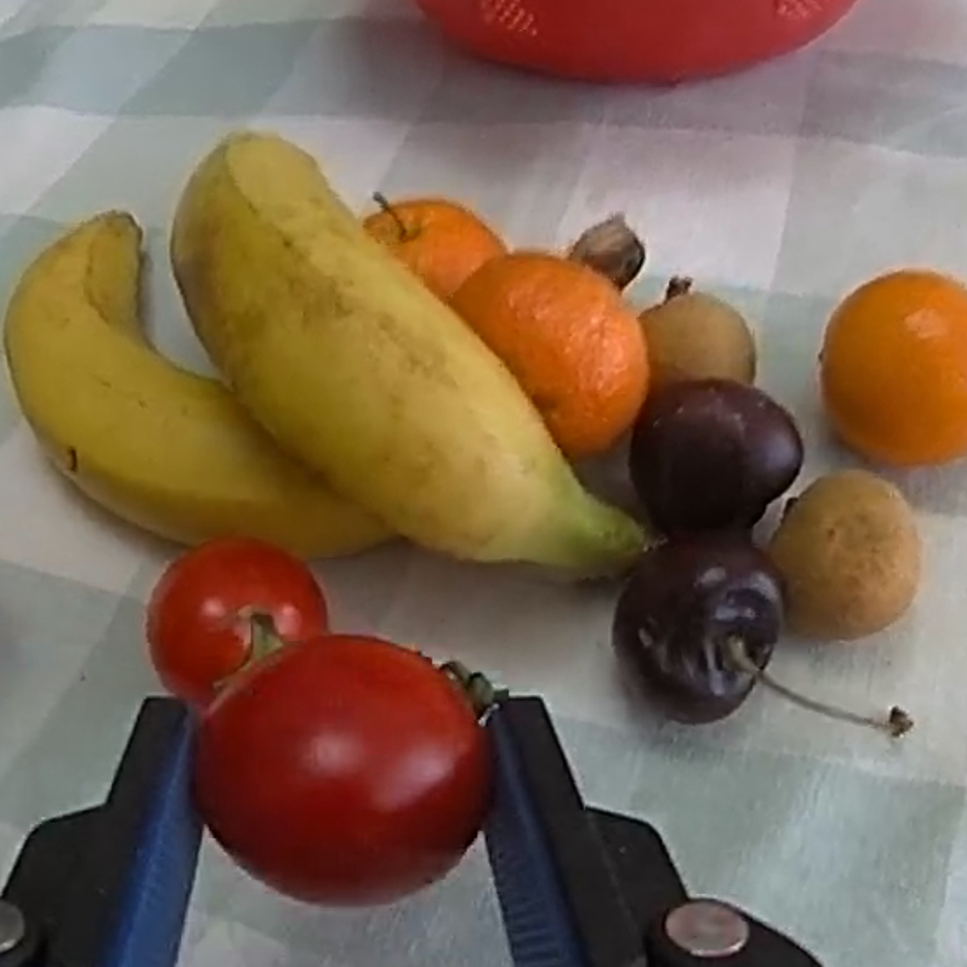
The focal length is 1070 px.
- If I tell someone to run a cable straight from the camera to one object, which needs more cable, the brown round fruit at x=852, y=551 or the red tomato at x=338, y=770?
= the brown round fruit
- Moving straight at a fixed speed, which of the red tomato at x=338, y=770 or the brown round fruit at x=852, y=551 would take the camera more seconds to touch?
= the brown round fruit
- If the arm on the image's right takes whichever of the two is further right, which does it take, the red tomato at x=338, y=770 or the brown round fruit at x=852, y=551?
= the brown round fruit
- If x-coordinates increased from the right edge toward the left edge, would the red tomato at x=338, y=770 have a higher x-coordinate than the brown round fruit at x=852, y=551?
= yes
